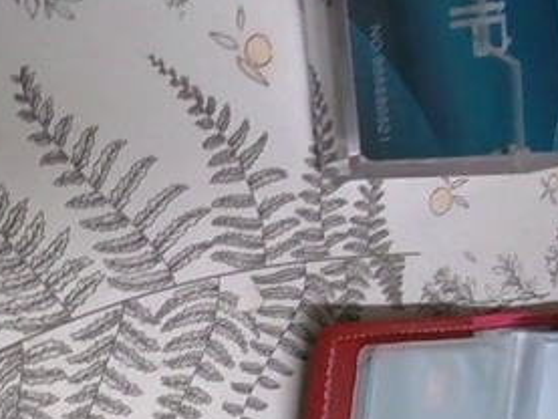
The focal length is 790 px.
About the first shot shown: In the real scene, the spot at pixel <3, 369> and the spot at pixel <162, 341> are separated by 36 mm, point to point.
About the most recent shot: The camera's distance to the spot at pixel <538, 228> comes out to 251 mm.
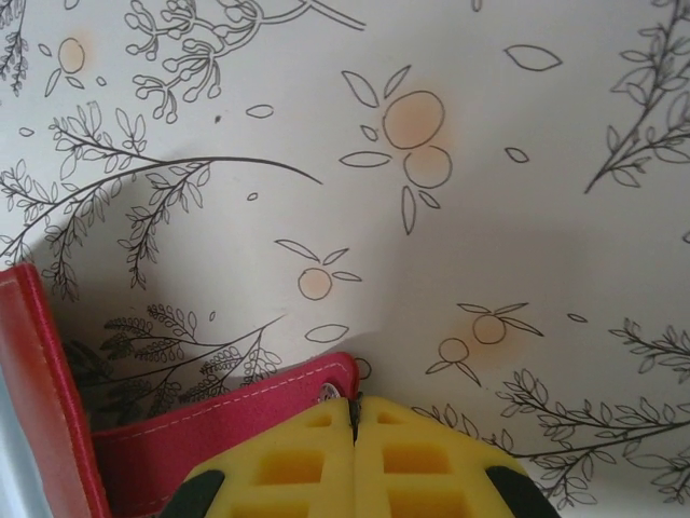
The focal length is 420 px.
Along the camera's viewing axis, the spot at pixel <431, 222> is 89 mm out.
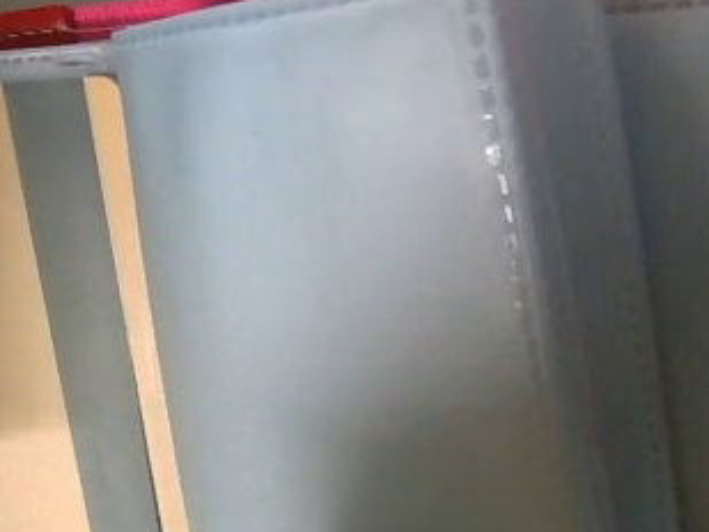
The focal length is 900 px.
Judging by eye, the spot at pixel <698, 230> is 76 mm from the camera.
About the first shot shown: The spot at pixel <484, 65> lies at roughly 171 mm from the camera.
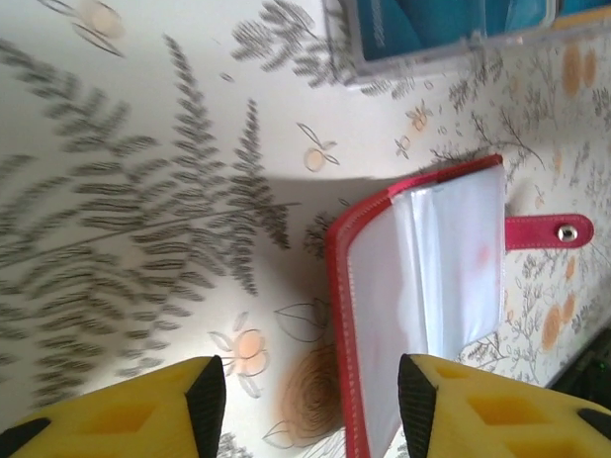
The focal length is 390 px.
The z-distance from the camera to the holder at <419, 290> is 172 mm.
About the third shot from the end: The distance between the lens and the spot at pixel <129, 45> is 105 mm.
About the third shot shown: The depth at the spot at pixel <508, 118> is 68 mm.
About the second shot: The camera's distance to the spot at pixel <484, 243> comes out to 86 mm.
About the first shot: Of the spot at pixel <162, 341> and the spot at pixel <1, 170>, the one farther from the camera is the spot at pixel <162, 341>.
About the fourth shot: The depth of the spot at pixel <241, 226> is 121 mm.
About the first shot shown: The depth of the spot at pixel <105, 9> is 158 mm.
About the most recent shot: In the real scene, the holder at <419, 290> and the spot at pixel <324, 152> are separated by 78 mm, point to point.
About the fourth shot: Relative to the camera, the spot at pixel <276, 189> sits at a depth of 128 mm.
